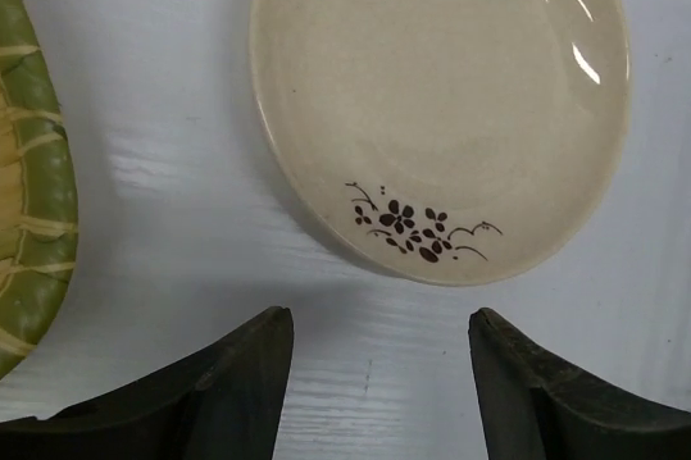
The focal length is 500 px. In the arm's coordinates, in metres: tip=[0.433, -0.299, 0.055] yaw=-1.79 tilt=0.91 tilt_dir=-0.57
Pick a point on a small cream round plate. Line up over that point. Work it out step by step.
Small cream round plate: at (445, 115)
Spot straight below the gripper: (342, 304)
Offset right in the image ≈ 0.041 m
Offset up in the image ≈ 0.071 m
Image right, in the arm's axes = (cos(yaw), sin(yaw)) = (cos(-1.79), sin(-1.79)) = (-0.217, -0.976)
Image up, in the arm's axes = (-sin(yaw), cos(yaw)) = (0.976, -0.217)
Move = offset right × image right + offset up × image up = 0.041 × (-0.217, -0.976) + 0.071 × (0.976, -0.217) = (0.060, -0.055) m
Goal = tip + move = (0.433, -0.299) + (0.060, -0.055) = (0.493, -0.354) m
Distance to move = √(0.060² + (-0.055)²) = 0.081 m
Lined up already (within 0.02 m)? 0.081 ≥ 0.02, so no
